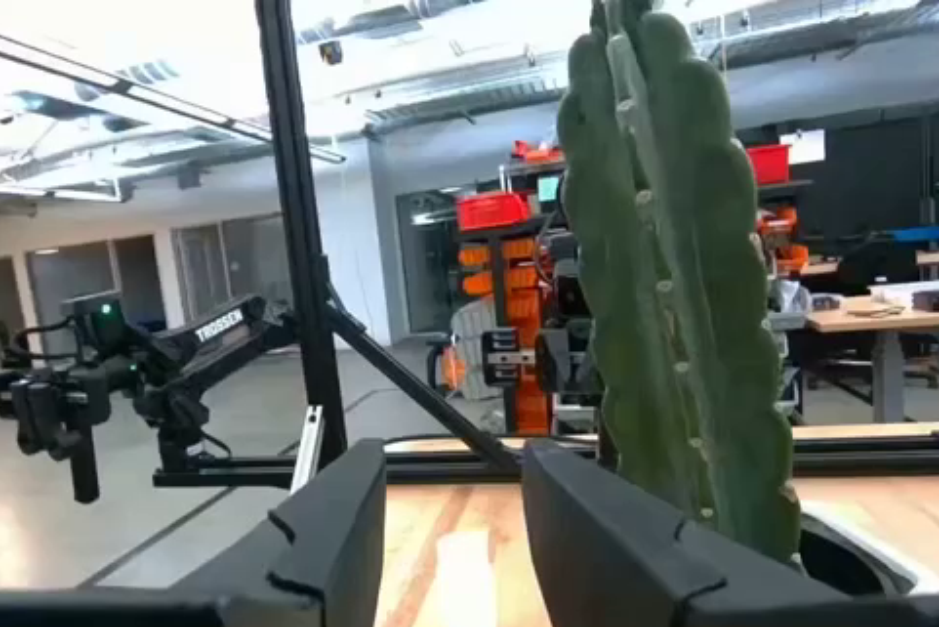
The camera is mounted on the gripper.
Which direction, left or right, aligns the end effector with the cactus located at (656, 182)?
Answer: right
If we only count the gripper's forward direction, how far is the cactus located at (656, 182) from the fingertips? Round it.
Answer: 13 centimeters
